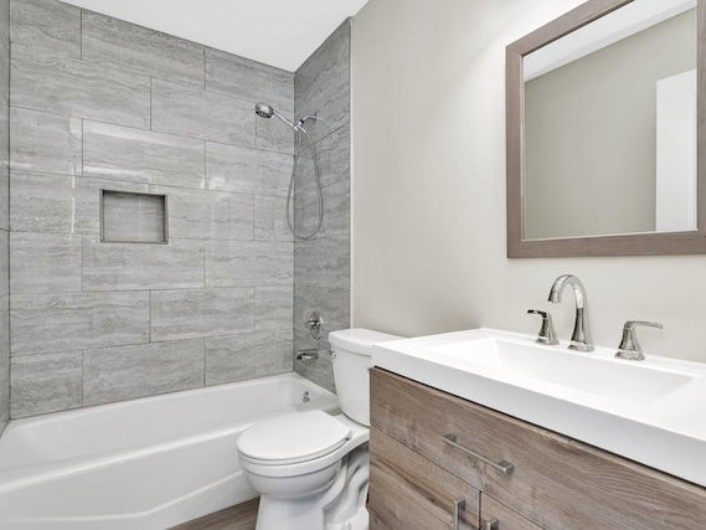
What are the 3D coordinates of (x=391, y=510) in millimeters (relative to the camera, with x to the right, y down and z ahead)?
(103, 650, 1030)

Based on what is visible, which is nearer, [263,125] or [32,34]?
[32,34]

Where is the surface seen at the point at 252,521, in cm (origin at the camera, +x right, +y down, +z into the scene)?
(-44, 113, 174)

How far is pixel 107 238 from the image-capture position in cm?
225

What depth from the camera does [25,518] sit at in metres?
1.42

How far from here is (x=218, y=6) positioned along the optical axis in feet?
6.84

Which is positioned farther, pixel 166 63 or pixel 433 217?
pixel 166 63

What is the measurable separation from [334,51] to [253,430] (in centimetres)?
207

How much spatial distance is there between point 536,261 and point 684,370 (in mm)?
479

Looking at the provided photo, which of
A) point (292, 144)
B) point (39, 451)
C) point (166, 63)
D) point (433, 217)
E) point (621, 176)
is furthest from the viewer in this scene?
point (292, 144)

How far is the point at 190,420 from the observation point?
7.70 ft

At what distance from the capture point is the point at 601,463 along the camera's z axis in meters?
0.59

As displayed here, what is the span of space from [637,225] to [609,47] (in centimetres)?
51

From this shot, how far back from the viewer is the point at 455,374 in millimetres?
854

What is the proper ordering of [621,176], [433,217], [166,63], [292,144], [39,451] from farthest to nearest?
1. [292,144]
2. [166,63]
3. [39,451]
4. [433,217]
5. [621,176]

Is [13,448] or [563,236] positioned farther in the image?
[13,448]

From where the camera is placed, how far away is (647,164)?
99 centimetres

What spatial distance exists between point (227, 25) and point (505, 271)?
2064 millimetres

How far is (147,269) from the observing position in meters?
2.31

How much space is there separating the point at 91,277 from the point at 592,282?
235 cm

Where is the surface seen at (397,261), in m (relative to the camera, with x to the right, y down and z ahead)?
(0.21, -0.02, 1.83)

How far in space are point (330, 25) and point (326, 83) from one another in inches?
12.0

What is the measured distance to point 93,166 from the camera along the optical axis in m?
2.16
